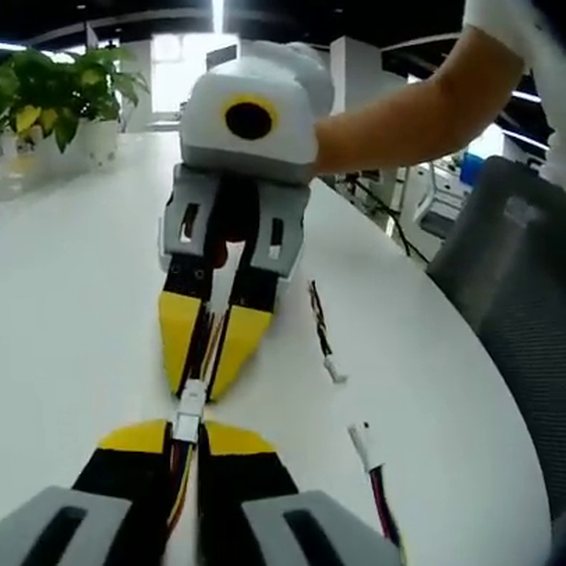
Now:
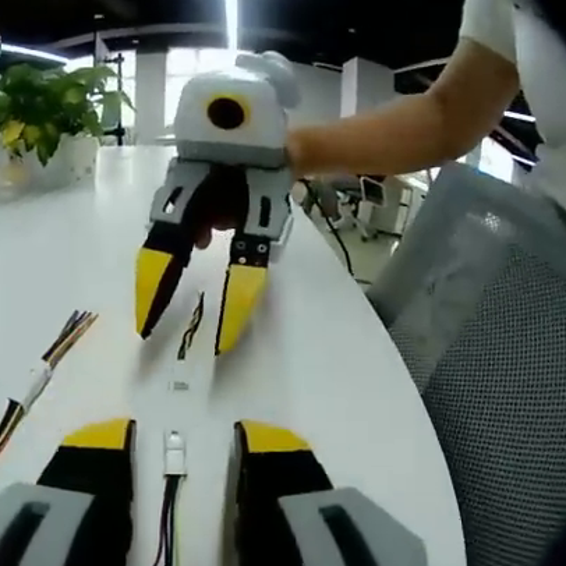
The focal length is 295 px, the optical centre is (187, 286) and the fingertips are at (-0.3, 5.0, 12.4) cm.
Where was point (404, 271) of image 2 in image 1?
[453, 262]
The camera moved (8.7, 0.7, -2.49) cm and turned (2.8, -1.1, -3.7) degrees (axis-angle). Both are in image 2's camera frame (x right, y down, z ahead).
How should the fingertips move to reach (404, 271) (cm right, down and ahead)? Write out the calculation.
Match in image 1: (453, 262)
Lens distortion: too large to triangulate
Estimated depth ≈ 22.3 cm
Right of the camera ≈ 20.6 cm
Down from the camera ≈ -1.5 cm
Offset = (right, down, depth) - fingertips = (20.6, -1.5, 22.3) - (-0.3, 5.0, 12.4) = (20.9, -6.5, 9.9) cm
Between the fingers? no
